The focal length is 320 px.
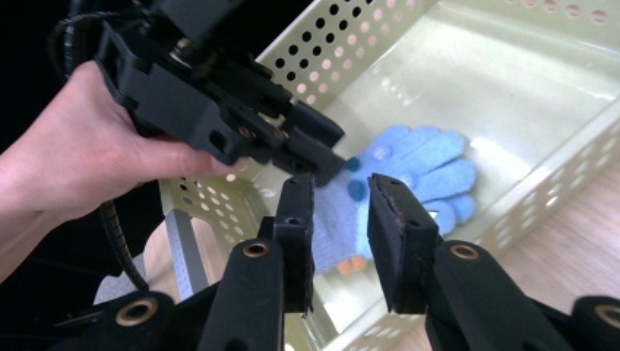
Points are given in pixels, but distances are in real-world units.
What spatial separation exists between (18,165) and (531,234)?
273 millimetres

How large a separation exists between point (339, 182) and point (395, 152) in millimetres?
44

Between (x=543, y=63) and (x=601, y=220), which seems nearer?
(x=601, y=220)

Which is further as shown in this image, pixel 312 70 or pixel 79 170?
pixel 312 70

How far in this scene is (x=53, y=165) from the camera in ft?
0.527

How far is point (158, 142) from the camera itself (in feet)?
0.566

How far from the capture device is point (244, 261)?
62 millimetres

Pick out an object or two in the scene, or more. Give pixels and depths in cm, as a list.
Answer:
- glove (410,171): 20.9 cm

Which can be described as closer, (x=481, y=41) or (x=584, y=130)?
(x=584, y=130)

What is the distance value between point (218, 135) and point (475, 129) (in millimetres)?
171

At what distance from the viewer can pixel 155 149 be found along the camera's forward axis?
170 millimetres

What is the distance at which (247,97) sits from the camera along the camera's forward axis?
0.204 metres

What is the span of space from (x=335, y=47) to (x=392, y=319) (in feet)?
0.730

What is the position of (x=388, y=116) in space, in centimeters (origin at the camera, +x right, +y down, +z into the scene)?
(6.6, -4.9, 26.6)

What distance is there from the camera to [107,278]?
1222 mm

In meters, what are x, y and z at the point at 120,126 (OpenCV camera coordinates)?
(-0.102, -0.026, 0.170)

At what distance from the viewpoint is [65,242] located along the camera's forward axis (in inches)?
41.87

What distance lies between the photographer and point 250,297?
52 mm
